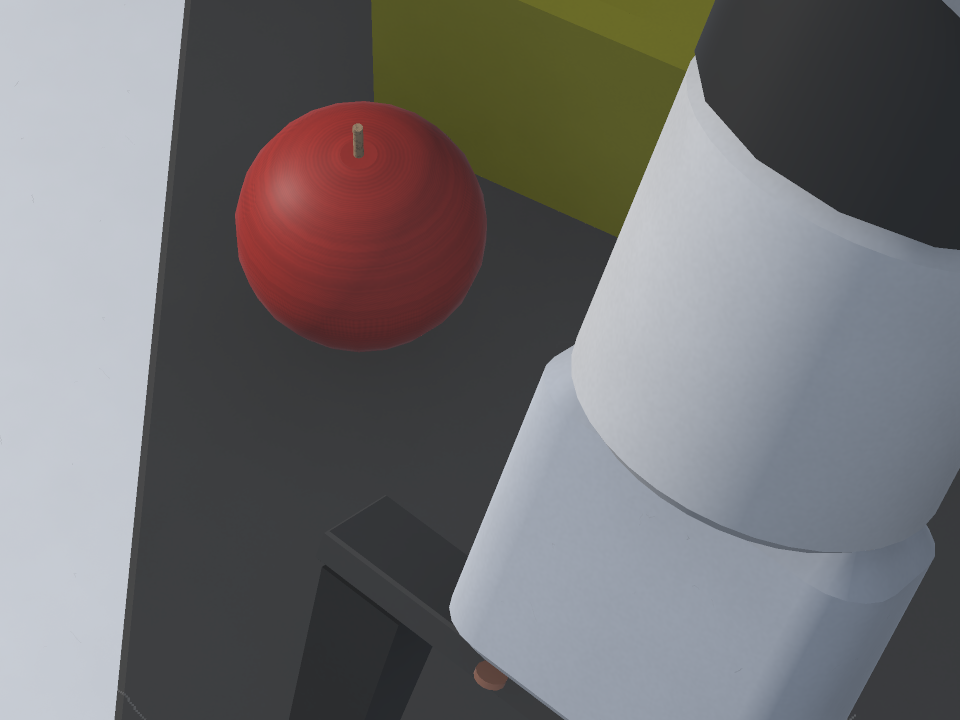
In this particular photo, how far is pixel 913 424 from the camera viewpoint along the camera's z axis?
1.110 ft

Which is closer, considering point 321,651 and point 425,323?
point 321,651

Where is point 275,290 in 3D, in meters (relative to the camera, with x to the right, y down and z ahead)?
(-0.050, -0.017, 0.660)

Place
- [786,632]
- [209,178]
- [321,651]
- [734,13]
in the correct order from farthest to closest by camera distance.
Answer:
[209,178] → [321,651] → [786,632] → [734,13]

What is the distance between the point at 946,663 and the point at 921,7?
36.1 centimetres

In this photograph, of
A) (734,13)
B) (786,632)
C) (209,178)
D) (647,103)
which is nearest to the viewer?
(734,13)

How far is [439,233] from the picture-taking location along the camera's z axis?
0.653 metres

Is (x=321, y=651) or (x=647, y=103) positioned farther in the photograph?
(x=647, y=103)

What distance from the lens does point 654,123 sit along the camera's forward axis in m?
0.669

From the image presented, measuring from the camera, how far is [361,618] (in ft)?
1.360

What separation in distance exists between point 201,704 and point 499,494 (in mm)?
265

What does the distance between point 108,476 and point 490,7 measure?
0.922 meters

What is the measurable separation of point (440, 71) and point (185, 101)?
0.080 m

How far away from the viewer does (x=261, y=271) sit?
0.661 meters

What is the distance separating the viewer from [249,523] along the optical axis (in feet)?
2.172

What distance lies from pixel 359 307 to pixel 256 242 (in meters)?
0.030

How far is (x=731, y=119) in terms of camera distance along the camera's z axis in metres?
0.327

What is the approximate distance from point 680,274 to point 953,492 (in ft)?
1.141

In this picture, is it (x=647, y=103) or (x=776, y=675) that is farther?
(x=647, y=103)

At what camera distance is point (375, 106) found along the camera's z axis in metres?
0.669

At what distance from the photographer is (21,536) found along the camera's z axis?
1527 mm

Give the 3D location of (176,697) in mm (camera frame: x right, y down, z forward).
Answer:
(-71, 79, 635)

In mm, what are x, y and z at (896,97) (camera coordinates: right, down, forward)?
(48, -30, 311)
